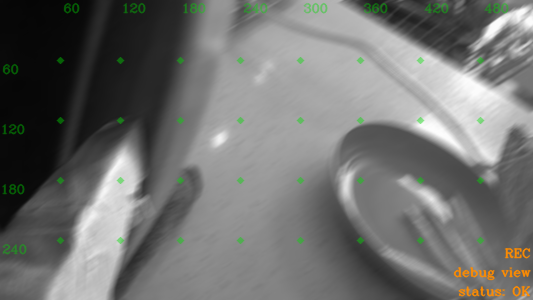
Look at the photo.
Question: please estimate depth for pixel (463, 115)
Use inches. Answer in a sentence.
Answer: In this image, the depth of pixel (463, 115) is roughly 25.2 in.

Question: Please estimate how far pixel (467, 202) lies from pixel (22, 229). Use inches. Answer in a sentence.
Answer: Pixel (22, 229) lies at a distance from pixel (467, 202) of about 18.2 in.

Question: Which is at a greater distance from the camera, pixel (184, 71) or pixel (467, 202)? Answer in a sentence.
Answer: Given pixel (184, 71) and pixel (467, 202), the farther one from the lens is pixel (467, 202).

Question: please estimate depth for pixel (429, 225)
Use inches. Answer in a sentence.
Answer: The distance between the camera and pixel (429, 225) comes out to 17.4 in.

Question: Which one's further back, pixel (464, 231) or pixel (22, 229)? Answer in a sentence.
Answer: Between pixel (464, 231) and pixel (22, 229), the greater distance from the camera belongs to pixel (464, 231).

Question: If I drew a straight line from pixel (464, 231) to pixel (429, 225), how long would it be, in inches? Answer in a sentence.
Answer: Taking depth into account, pixel (464, 231) and pixel (429, 225) are 1.6 in apart.

